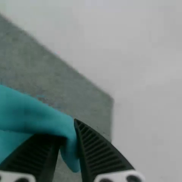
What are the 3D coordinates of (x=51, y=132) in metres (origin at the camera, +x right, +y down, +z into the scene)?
(-0.026, 0.027, 0.110)

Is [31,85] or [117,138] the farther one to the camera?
[117,138]

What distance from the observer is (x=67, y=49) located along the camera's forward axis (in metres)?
0.536

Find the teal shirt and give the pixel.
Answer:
[3,114]

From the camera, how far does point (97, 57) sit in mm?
543

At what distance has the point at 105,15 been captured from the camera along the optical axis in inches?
17.12

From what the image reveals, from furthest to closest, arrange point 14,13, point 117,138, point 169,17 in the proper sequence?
1. point 117,138
2. point 14,13
3. point 169,17

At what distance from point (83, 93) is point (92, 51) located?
0.152 m

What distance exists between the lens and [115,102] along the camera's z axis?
2.219 ft

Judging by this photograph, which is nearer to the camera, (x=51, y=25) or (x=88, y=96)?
(x=51, y=25)

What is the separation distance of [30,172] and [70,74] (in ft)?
1.685

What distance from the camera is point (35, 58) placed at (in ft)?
1.599

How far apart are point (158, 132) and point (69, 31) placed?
1.230 ft

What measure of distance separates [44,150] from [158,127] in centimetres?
45.4

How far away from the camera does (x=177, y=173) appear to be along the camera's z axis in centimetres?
40.0

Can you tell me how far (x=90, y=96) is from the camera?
0.625m

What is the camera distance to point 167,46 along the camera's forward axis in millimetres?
477

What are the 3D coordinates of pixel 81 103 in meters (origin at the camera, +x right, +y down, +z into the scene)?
(-0.033, 0.042, 0.576)
